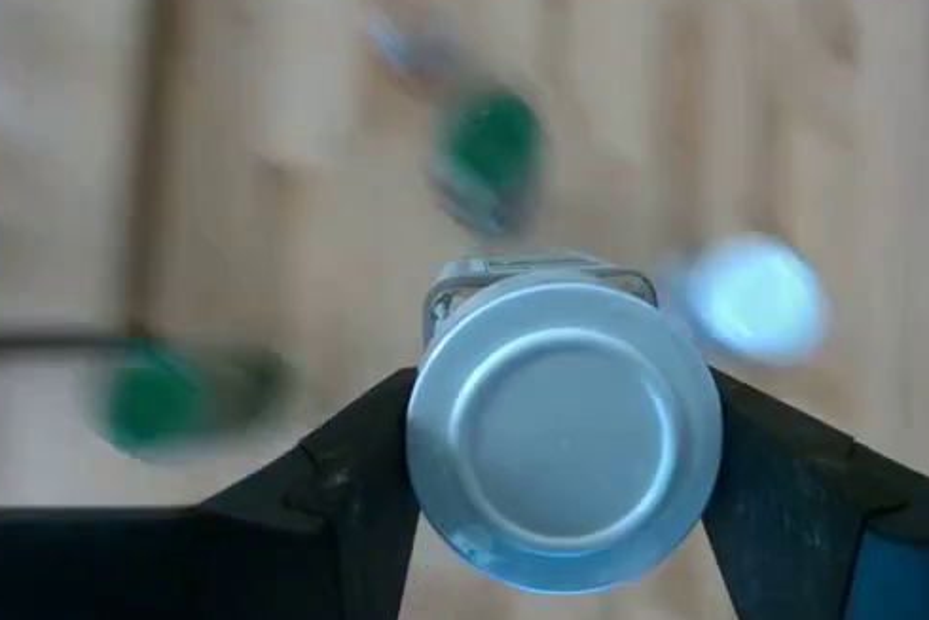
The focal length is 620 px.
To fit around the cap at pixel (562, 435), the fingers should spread 1.7 in.
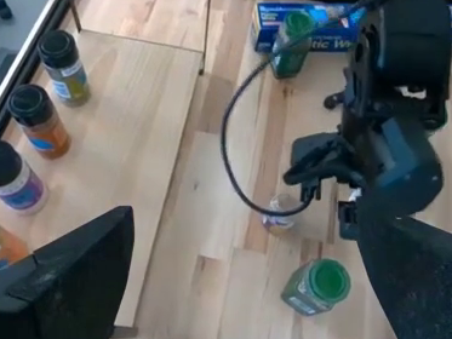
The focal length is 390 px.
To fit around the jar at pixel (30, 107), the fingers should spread 1.6 in.
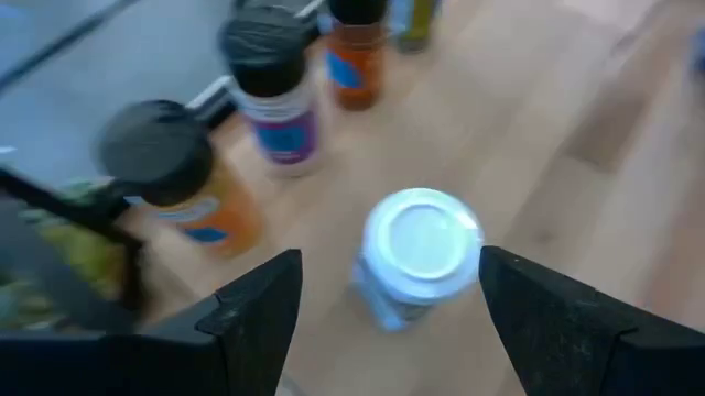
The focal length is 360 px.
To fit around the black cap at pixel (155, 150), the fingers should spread 1.8 in.
